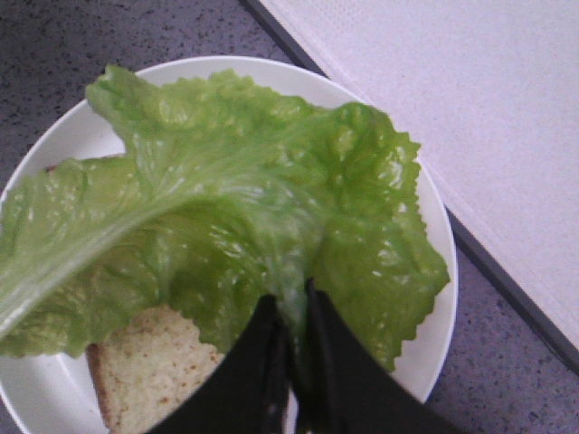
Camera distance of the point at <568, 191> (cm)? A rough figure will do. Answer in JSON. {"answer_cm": 23}
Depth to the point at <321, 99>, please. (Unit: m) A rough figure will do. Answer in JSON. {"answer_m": 0.22}
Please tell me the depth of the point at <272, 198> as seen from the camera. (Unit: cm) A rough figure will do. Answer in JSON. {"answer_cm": 13}
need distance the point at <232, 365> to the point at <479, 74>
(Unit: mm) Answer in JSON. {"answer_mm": 229}
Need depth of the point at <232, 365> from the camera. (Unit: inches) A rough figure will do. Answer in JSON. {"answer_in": 3}
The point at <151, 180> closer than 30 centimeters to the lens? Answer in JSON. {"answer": true}
